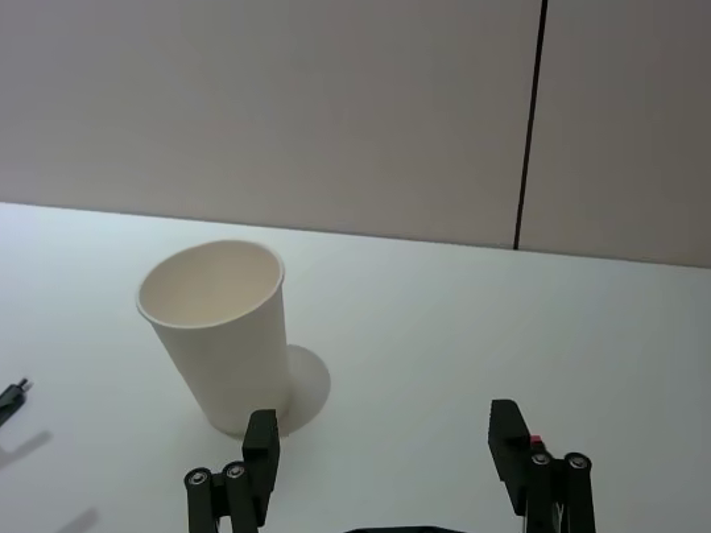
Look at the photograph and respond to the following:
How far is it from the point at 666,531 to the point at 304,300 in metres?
0.31

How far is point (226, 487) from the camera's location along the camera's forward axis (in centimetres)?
14.5

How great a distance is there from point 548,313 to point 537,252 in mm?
88

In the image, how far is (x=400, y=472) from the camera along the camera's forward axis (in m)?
0.33

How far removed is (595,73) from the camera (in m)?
0.39

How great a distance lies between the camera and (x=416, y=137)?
0.47 metres

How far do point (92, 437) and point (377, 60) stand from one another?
0.36 meters

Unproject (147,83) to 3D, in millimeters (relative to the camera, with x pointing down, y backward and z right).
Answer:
(-177, -507, -202)

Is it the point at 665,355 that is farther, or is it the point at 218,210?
the point at 218,210

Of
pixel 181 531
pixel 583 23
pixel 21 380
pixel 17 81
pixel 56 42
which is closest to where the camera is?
pixel 181 531

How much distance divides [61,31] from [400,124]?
33.3 centimetres

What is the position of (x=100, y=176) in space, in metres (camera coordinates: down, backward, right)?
(-0.103, -0.595, -0.288)

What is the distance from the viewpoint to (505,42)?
399mm

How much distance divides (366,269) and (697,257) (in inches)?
11.86

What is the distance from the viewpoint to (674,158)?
0.41m

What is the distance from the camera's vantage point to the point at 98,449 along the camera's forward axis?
0.36 meters

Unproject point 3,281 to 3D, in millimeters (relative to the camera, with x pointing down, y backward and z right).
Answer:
(15, -531, -356)

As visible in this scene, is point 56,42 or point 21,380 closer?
point 21,380

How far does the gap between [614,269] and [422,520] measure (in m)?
0.30

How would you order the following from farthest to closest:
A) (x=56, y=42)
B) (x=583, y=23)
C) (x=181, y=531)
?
(x=56, y=42) > (x=583, y=23) > (x=181, y=531)

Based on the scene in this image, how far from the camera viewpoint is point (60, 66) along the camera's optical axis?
51.9 centimetres

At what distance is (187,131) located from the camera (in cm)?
52.8

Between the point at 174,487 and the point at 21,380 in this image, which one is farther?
the point at 21,380
